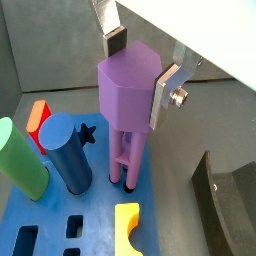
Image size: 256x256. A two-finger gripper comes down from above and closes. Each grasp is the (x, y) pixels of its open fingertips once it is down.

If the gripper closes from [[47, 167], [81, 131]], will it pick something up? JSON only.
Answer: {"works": true}

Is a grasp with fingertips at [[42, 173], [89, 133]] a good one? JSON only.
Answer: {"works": true}

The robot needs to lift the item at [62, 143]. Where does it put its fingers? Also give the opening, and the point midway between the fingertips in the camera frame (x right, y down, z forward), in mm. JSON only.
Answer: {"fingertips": [[42, 166], [86, 132]], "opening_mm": 63, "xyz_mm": [-78, 19, 204]}

